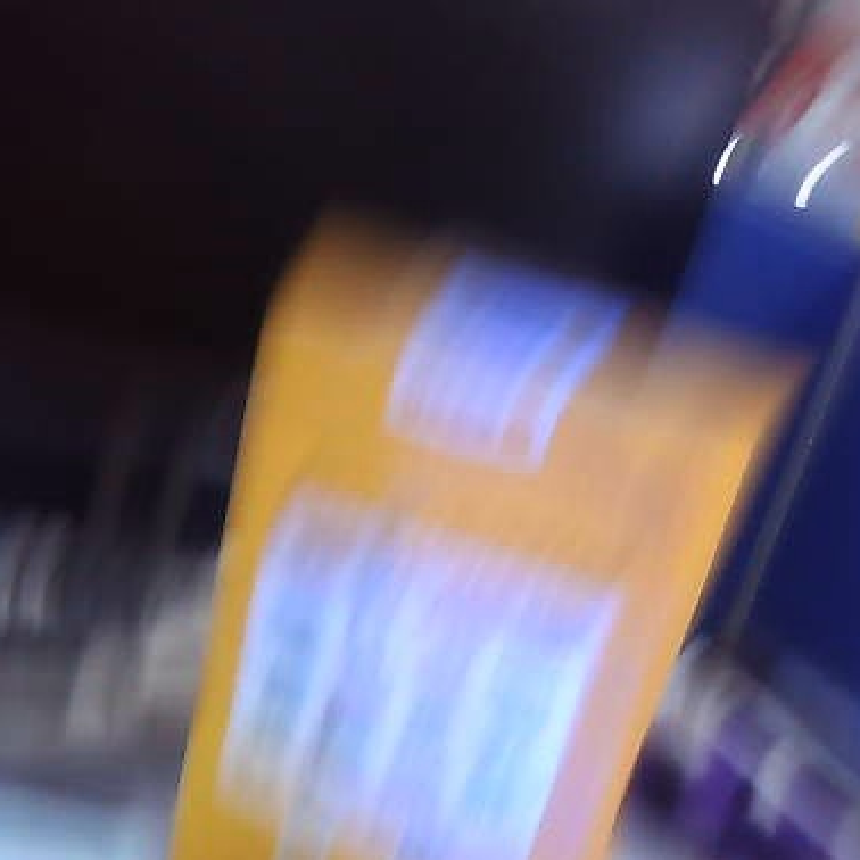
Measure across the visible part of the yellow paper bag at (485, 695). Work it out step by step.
True span ~ 15.1 cm
Edge pixels: (217, 600), (635, 749)
Apparent span = sqrt((635 - 217)**2 + (749 - 600)**2) = 444 px
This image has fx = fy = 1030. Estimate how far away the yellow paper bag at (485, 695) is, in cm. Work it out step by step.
Depth = focal length * true span / apparent span = 1030 * 15.1 / 444 = 35.0 cm
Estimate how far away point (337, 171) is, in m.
0.56
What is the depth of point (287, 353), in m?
0.33
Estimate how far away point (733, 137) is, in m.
0.69
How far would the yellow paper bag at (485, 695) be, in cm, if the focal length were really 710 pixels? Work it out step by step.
Depth = focal length * true span / apparent span = 710 * 15.1 / 444 = 24.1 cm
